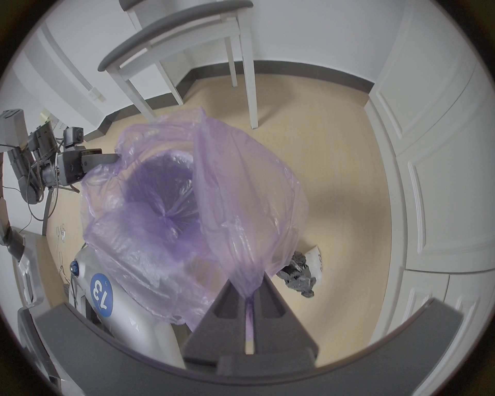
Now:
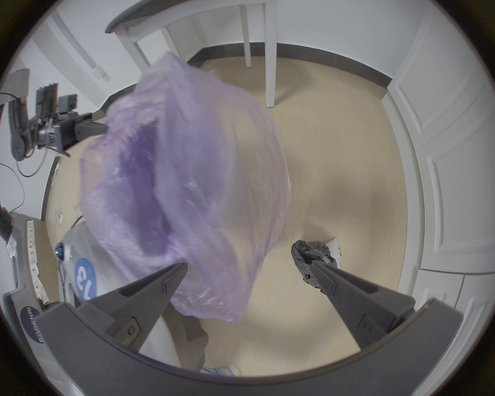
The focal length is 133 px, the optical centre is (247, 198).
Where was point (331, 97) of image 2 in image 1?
[313, 111]
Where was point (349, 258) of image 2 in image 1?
[332, 264]
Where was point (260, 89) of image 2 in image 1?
[245, 110]
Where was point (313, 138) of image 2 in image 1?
[295, 154]
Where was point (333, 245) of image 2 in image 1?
[313, 252]
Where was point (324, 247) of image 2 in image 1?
[300, 256]
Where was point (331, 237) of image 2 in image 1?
[312, 245]
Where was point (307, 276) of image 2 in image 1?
[287, 281]
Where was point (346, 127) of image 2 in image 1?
[326, 140]
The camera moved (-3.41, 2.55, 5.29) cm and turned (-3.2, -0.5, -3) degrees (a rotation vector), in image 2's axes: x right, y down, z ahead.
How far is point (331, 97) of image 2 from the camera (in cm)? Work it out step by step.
In image 1: (313, 111)
Lens distortion: too large to triangulate
Depth ≈ 42.8 cm
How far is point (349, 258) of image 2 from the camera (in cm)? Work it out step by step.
In image 1: (332, 264)
Lens distortion: too large to triangulate
Depth ≈ 30.2 cm
